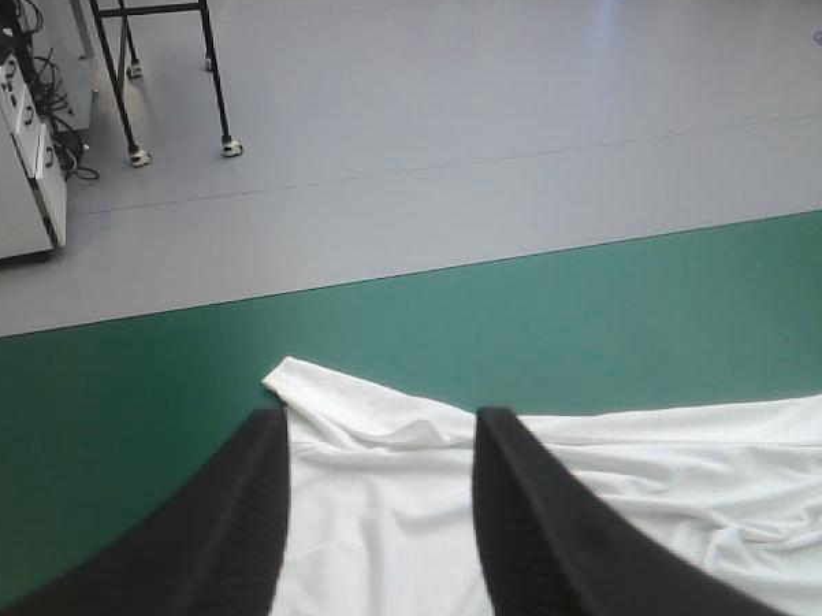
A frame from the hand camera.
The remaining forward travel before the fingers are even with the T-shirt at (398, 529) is 0.31 meters.
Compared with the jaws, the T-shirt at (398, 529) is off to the right.
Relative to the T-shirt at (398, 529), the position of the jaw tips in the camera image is higher.
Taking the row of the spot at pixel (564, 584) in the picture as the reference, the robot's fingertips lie above it.
